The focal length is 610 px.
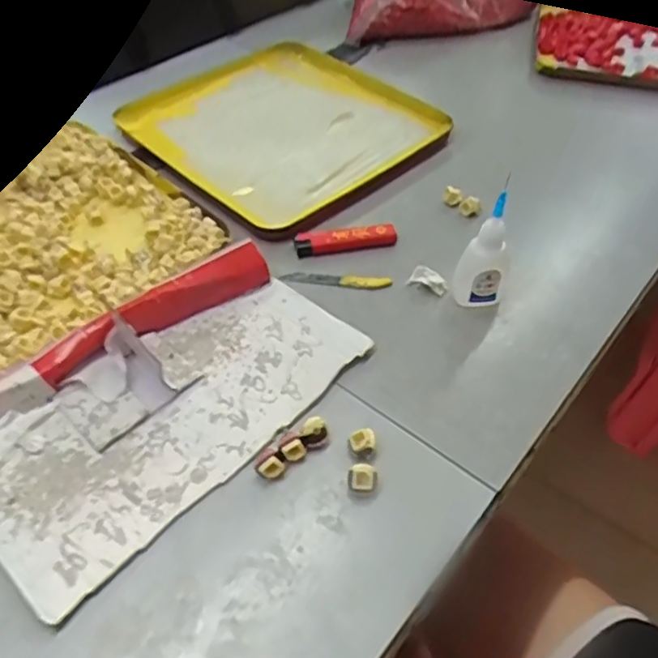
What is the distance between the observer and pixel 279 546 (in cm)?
31.8

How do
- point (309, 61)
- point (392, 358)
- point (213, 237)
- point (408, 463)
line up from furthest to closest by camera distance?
point (309, 61), point (213, 237), point (392, 358), point (408, 463)

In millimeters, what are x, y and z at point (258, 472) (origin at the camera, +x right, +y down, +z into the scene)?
(-39, 80, 339)

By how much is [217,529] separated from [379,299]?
0.192 meters

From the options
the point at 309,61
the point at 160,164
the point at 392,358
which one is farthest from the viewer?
the point at 309,61

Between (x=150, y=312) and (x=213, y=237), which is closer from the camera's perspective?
(x=150, y=312)

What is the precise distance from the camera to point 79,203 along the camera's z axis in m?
0.484

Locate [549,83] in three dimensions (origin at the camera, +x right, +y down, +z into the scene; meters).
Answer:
(0.237, -0.264, 0.657)

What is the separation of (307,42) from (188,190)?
294 millimetres

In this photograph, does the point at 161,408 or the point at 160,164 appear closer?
the point at 161,408

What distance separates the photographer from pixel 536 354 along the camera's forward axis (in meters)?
0.400

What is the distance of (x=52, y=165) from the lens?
0.495 metres

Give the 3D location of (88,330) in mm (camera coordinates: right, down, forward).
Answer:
(-149, 1, 377)

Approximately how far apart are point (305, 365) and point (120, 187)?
22.6 centimetres

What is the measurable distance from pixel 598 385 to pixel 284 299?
2.998ft

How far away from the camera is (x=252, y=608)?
29.8 cm

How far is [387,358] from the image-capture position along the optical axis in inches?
15.58

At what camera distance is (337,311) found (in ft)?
1.377

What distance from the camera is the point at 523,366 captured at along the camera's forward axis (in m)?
0.395

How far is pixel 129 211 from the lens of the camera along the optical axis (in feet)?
1.610

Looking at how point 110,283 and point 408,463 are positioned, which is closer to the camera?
point 408,463

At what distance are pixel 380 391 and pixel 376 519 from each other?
3.22 inches

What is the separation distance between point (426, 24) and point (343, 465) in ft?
1.843
